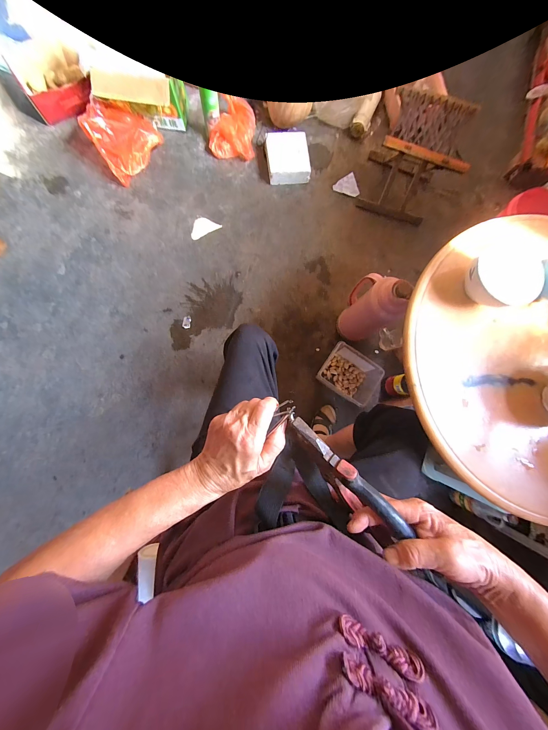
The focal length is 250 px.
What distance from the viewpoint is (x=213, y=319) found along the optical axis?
3.139 ft

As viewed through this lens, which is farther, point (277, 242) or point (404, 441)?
point (277, 242)

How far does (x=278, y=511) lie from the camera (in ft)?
0.922

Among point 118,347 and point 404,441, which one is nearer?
point 404,441

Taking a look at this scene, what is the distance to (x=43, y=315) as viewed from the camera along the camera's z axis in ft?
2.973

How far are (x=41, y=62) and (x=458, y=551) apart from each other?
1.838 meters

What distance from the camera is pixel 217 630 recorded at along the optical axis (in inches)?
6.78

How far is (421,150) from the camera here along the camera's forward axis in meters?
0.767

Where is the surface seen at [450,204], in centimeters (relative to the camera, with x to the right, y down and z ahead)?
(73.4, -66.7, 103.9)

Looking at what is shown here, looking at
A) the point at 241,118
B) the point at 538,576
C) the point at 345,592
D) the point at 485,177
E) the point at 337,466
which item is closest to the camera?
the point at 345,592

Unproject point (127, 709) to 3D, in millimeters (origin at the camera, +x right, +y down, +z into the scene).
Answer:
(-79, 187, 136)

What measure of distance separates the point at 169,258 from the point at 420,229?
3.331 feet

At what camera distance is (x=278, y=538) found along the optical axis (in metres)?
0.232

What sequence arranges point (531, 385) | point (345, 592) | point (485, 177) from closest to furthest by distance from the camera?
point (345, 592)
point (531, 385)
point (485, 177)

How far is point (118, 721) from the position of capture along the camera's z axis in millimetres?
131

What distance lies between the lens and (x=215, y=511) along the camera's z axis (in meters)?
0.322

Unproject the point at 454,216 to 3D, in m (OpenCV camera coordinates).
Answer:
(0.740, -0.606, 1.023)

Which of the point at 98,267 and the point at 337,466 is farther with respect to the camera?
the point at 98,267

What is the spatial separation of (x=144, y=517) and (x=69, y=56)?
5.122 ft

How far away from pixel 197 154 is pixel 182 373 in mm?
884

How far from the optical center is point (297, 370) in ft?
3.170

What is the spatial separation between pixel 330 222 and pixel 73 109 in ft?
3.372

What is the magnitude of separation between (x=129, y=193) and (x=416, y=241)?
116.1 cm
